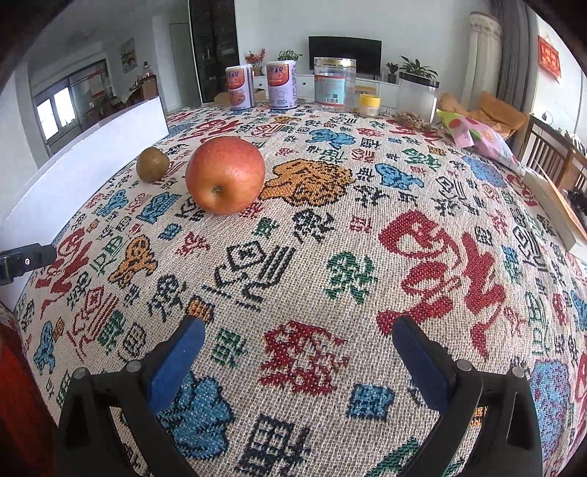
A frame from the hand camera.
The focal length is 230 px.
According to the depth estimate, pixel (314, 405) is 10 centimetres from the camera.
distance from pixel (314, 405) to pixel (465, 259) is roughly 16 centimetres
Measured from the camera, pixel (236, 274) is 15 centimetres away.
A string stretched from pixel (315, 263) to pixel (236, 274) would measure 5 centimetres.
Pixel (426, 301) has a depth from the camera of 13 centimetres.
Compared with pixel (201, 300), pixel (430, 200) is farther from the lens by 6 centimetres.
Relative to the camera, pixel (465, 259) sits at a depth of 15 centimetres.
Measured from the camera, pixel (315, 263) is 15 centimetres away.
